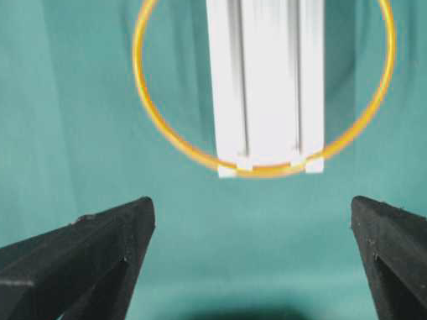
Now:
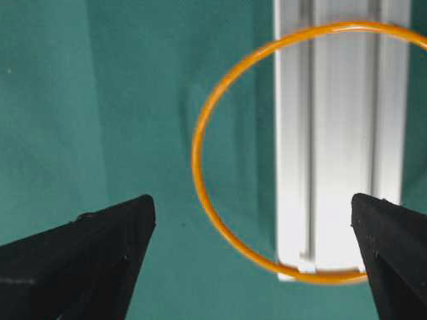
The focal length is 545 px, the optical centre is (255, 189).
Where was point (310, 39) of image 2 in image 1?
out of view
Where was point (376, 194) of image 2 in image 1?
[303, 89]
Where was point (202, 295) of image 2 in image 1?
[153, 199]
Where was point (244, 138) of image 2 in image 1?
[183, 45]
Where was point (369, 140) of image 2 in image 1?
[294, 38]
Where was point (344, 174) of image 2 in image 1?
[273, 71]
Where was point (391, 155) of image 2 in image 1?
[314, 52]
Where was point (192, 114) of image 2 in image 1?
[133, 24]
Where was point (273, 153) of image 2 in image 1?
[210, 59]
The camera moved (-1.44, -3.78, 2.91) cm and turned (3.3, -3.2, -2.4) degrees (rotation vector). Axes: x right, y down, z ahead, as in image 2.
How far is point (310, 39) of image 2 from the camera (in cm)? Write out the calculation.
Same point in image 1: out of view, so can't triangulate
Depth by eye ≈ 24.0 cm
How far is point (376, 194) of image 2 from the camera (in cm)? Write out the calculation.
Same point in image 1: (303, 89)
Lens distortion: small
Without the rotation = (303, 89) rotated by (-3.3, 3.2, 2.4) degrees = (337, 123)
Shift in y = 123 − 194 = -71 px
Pixels from centre = 123 − 189 = -66 px
Depth = (focal length × move down − pixels from centre × move ahead) ÷ shift = (545 × (-3.78) − (-66) × 2.91) ÷ (-71) = (-2060.1 − (-192.06)) ÷ (-71) = -1868.04 ÷ (-71) = 26.3 cm
